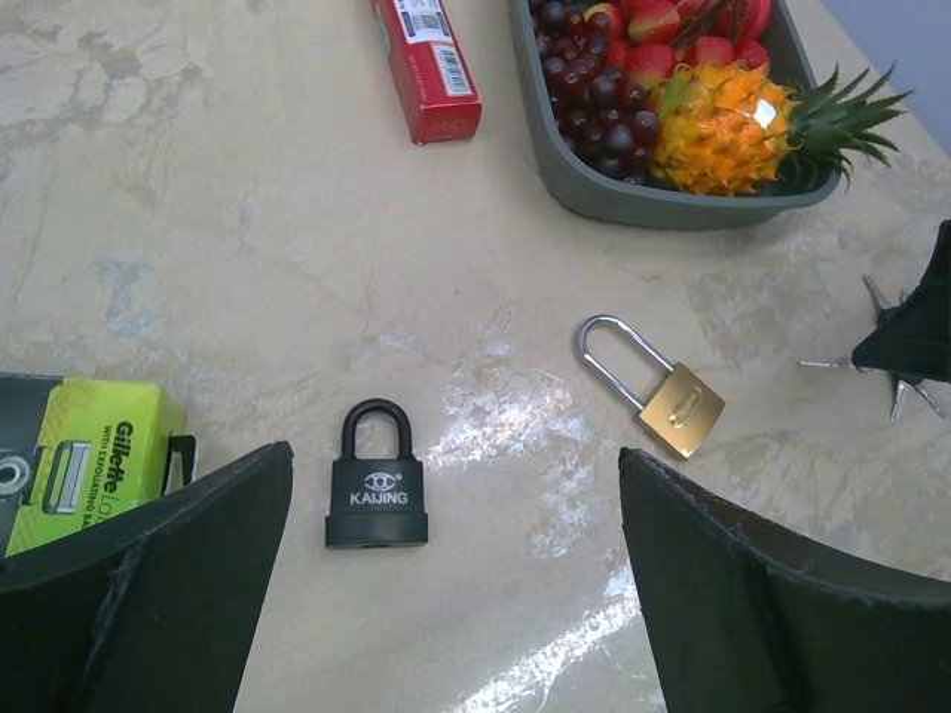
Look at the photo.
If this photo were cut into a left photo and a right photo, which one, left or right, would the brass padlock mostly fit into?
=> right
Does the brass padlock fall inside the left half of the frame?
=> no
